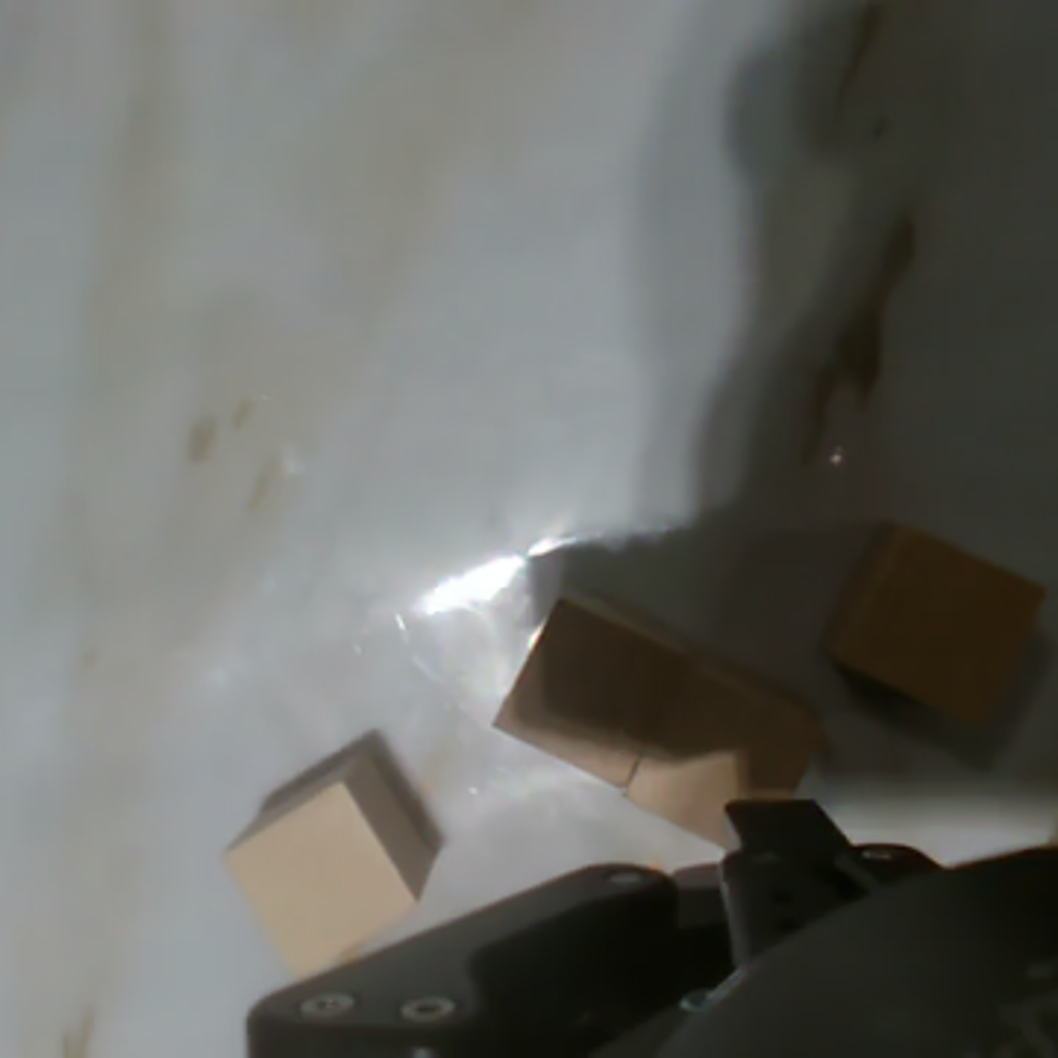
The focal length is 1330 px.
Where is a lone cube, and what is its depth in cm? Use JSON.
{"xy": [336, 847], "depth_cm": 26.9}
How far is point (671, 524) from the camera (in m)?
0.289
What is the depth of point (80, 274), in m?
0.294
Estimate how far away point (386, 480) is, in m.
0.293
